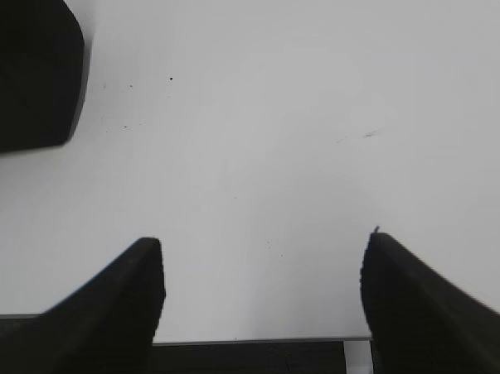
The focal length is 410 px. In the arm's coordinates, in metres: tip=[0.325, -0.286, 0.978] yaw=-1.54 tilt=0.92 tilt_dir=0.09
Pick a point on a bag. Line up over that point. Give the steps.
Bag: pixel (33, 74)
Going straight down, the gripper lands at: (280, 348)
Offset right in the picture ≈ -0.215 m
Offset up in the picture ≈ 0.234 m
Picture right, in the arm's axes = (cos(yaw), sin(yaw)) = (cos(-1.54), sin(-1.54)) = (0.031, -1.000)
Picture up, in the arm's axes = (-sin(yaw), cos(yaw)) = (1.000, 0.031)
Move = offset right × picture right + offset up × picture up = -0.215 × (0.031, -1.000) + 0.234 × (1.000, 0.031) = (0.227, 0.222) m
Goal = tip + move = (0.325, -0.286) + (0.227, 0.222) = (0.552, -0.064) m
Length of the move = √(0.227² + 0.222²) = 0.318 m
Lined up to begin with (within 0.02 m)? 0.318 ≥ 0.02, so no
